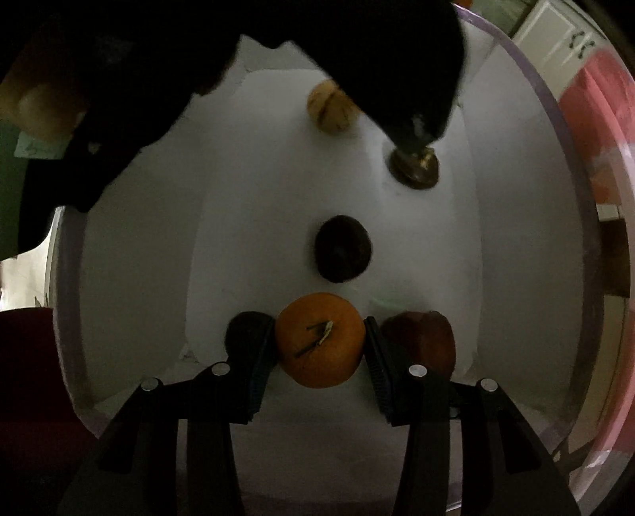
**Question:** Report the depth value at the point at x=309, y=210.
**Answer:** 18.0 centimetres

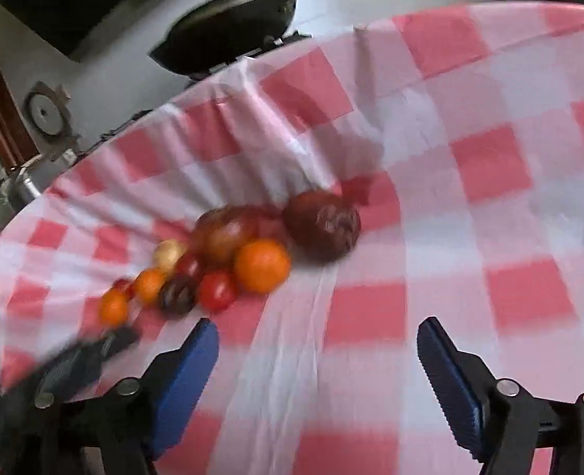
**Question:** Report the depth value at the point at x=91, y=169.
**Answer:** 34.1 centimetres

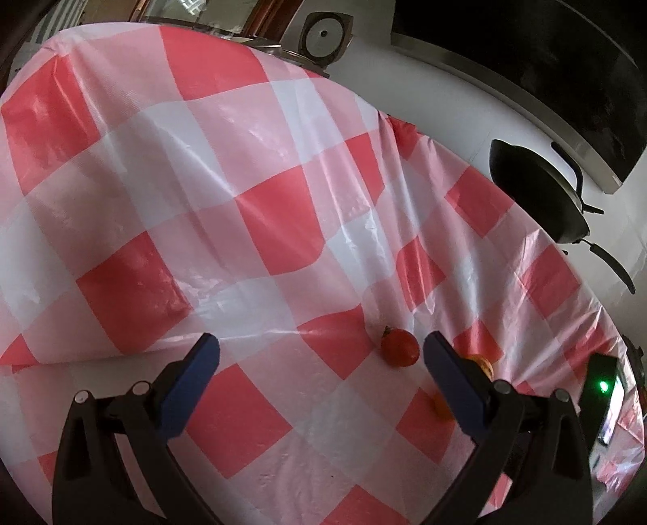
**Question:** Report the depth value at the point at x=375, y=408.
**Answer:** 16.2 centimetres

